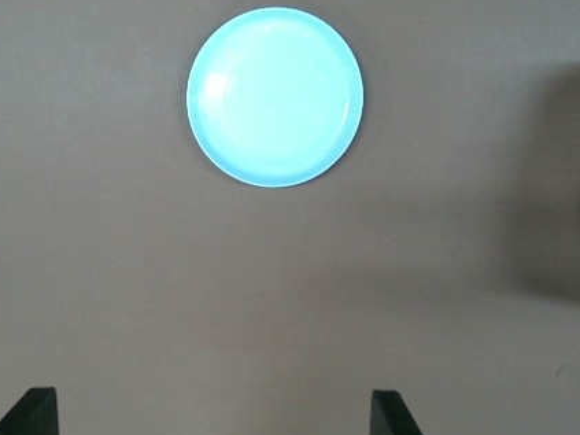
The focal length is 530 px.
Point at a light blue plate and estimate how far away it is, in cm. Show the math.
Pixel: (274, 83)
Opposite edges: (274, 8), (274, 187)
Apparent span = 187 - 8 = 179 px
Physical span ≈ 18.5 cm
Distance = focal length · physical span / apparent span = 530 · 18.5 / 179 = 54.8 cm
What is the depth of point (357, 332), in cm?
61.4
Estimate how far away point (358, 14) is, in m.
0.56
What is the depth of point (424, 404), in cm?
62.3
